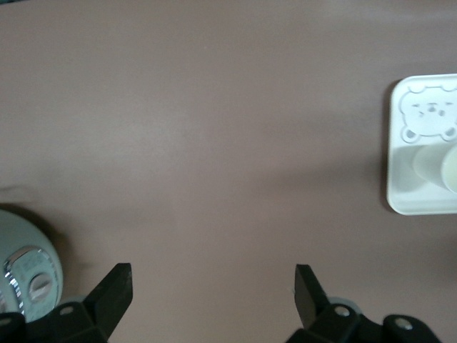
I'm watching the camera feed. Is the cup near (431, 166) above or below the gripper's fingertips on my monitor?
Above.
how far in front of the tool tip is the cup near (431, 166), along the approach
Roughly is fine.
24 centimetres.
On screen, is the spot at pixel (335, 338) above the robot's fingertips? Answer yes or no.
No.
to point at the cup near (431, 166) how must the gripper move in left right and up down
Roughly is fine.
30 centimetres right, then 5 centimetres up.
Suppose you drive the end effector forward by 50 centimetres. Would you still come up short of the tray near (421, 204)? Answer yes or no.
No.
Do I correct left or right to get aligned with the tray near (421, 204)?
Right.
